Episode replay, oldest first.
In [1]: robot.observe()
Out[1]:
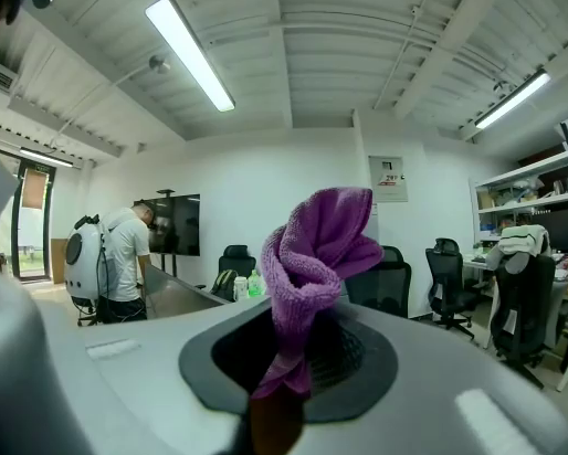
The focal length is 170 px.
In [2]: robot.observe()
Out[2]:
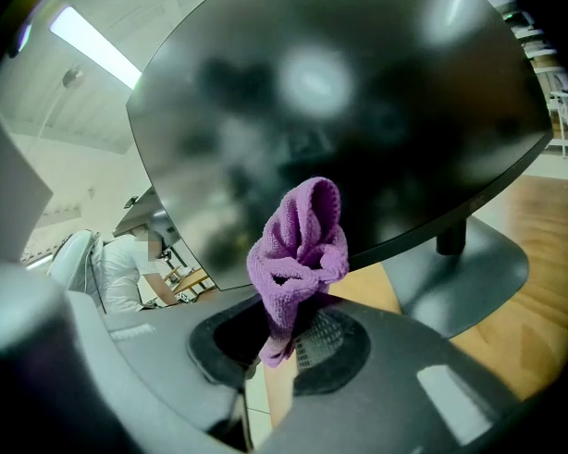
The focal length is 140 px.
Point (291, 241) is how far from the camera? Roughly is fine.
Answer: It's about 0.1m away.
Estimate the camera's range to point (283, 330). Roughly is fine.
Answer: 0.1m, roughly.
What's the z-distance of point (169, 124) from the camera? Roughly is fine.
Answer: Approximately 0.1m.
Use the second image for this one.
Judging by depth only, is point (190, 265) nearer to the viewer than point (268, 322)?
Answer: no
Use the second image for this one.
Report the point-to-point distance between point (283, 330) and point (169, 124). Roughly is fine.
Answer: Best guess: 0.2m.
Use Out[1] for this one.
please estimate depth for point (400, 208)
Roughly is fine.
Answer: It's 1.6m away.
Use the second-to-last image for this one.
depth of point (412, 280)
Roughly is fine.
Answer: Somewhere near 1.6m.
